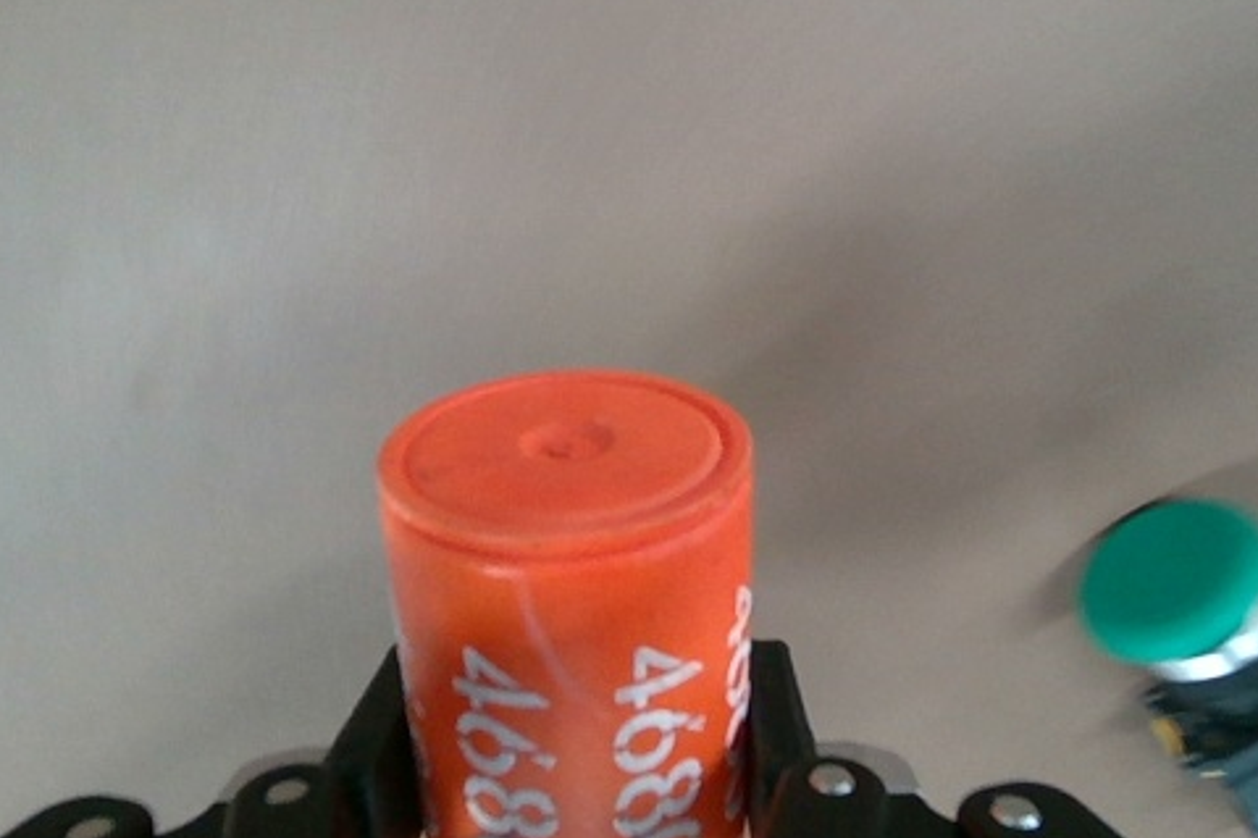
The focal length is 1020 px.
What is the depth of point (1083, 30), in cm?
18.8
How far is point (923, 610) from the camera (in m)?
0.224
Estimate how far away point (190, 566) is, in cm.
23.6
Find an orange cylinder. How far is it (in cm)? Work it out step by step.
Position in the image: (568, 508)
Edges: (400, 650), (749, 650)
Span in the image = 749 - 400 = 349 px
Real span: about 4.2 cm
Depth = focal length * real span / span in the image = 1020 * 4.2 / 349 = 12.3 cm
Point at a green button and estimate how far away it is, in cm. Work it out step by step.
Position in the image: (1175, 581)
Edges: (1105, 648), (1243, 511)
Span in the image = sqrt((1243 - 1105)^2 + (648 - 511)^2) = 194 px
Real span: about 3.8 cm
Depth = focal length * real span / span in the image = 1020 * 3.8 / 194 = 20.0 cm
